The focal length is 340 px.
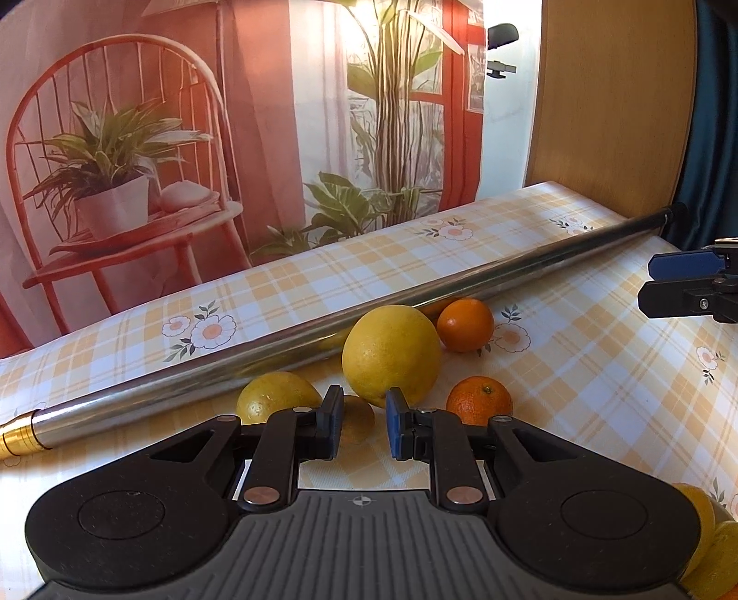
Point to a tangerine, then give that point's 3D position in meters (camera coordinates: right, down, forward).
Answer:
(480, 400), at (0.060, 0.045, 0.165)

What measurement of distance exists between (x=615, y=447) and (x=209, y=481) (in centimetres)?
22.1

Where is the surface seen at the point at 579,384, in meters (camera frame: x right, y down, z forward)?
(0.150, 0.050, 0.202)

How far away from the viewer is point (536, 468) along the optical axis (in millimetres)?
64

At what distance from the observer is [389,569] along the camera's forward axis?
4.1 cm

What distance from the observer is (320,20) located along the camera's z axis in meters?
0.395

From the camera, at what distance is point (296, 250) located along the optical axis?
25.62 inches

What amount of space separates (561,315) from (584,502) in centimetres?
24.3

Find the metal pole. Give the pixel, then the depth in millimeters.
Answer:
(296, 347), 206 millimeters

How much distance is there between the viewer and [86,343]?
0.811 ft

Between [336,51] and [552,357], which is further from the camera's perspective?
[336,51]

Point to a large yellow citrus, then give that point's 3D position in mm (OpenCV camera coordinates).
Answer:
[390,354], at (14, 21, 171)

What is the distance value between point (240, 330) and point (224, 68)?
1.377ft

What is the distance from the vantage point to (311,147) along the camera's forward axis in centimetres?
53.7

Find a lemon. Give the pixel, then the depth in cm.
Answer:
(275, 395), 15.7 cm

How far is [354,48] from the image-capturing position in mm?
447

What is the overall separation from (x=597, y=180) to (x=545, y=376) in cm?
50.0

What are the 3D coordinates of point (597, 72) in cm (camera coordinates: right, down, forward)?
(39.5, -40.3, 37.2)

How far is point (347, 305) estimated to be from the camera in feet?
0.905

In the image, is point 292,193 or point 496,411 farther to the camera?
point 292,193

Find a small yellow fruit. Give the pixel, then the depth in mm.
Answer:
(358, 418), 173 mm

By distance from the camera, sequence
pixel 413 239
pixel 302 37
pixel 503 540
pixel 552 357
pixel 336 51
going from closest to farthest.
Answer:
pixel 503 540 < pixel 552 357 < pixel 413 239 < pixel 302 37 < pixel 336 51
